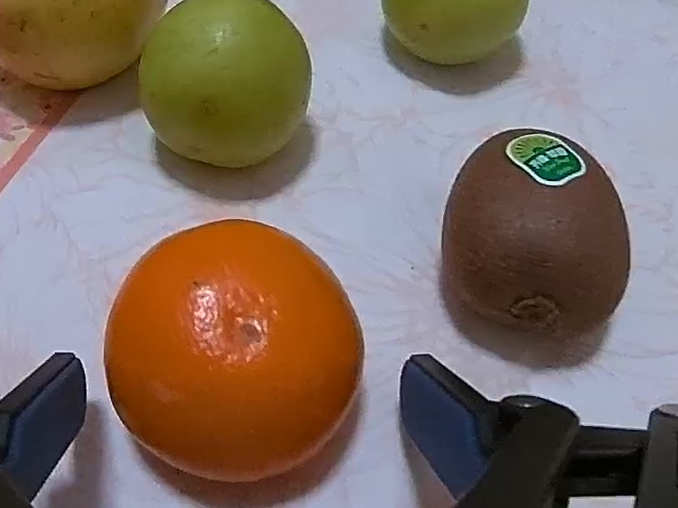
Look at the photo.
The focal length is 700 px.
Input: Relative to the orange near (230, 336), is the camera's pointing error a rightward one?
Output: Yes.
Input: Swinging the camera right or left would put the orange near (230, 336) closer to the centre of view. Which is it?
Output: Left.
